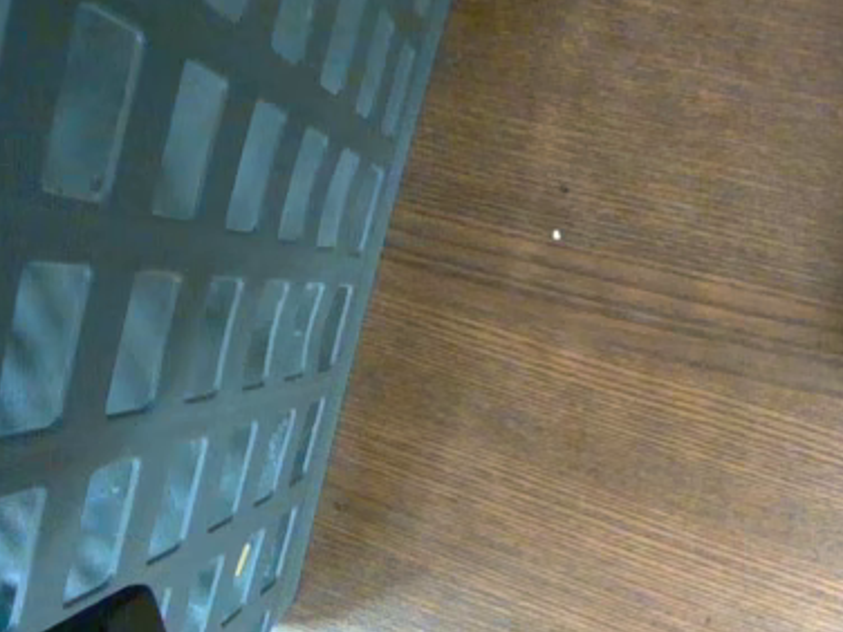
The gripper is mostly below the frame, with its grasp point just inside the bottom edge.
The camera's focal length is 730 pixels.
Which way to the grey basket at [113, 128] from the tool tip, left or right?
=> To center on the grey basket at [113, 128], the arm must translate left.
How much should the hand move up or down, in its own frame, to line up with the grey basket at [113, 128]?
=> In the gripper's own frame, the vertical correction needed to align with the grey basket at [113, 128] is 2.2 in up.
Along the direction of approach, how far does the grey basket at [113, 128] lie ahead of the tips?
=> The approach-axis offset between the TCP and the grey basket at [113, 128] is 1.8 in.
